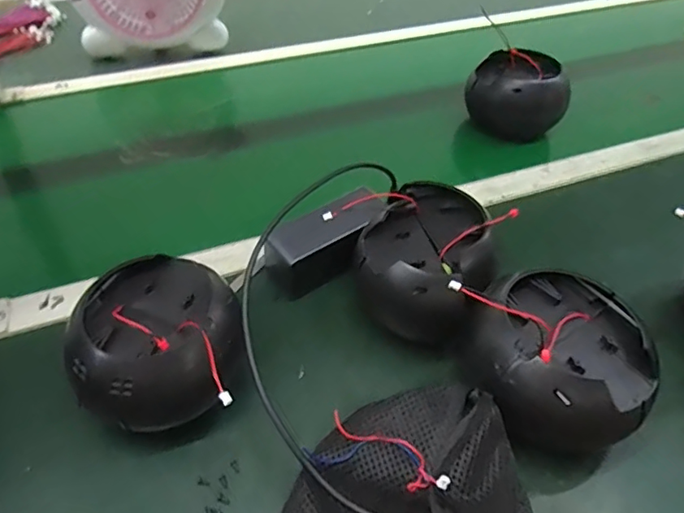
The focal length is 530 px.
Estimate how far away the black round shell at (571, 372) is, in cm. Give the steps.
Edge pixels: (461, 362), (659, 362)
True size ≈ 15.0 cm
Size in pixels = 659 − 461 = 198 px
Distance = focal length × true size ÷ size in pixels = 530 × 15.0 ÷ 198 = 40.2 cm
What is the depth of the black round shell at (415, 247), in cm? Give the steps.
Edge pixels: (424, 181), (424, 347)
True size ≈ 15.2 cm
Size in pixels = 347 − 181 = 166 px
Distance = focal length × true size ÷ size in pixels = 530 × 15.2 ÷ 166 = 48.5 cm
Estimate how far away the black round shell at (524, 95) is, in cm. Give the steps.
Edge pixels: (464, 94), (571, 94)
True size ≈ 14.9 cm
Size in pixels = 571 − 464 = 107 px
Distance = focal length × true size ÷ size in pixels = 530 × 14.9 ÷ 107 = 73.8 cm
